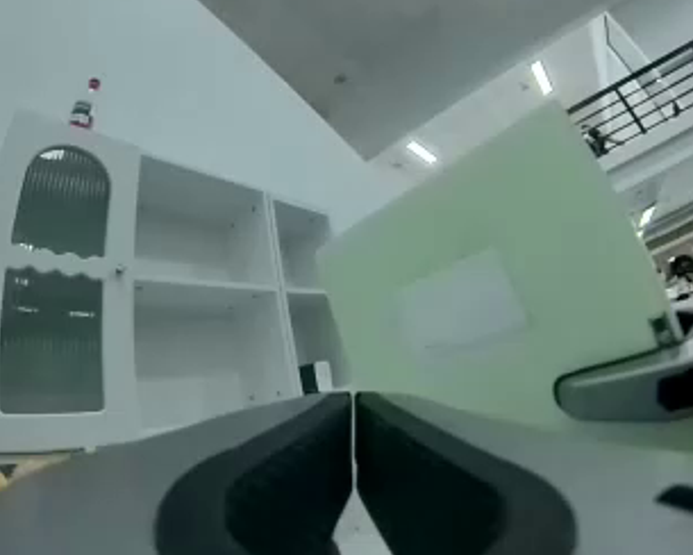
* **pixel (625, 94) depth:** 3376mm.
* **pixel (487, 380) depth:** 217mm.
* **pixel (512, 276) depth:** 204mm.
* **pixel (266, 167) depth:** 1437mm.
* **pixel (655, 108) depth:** 3098mm.
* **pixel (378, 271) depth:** 259mm.
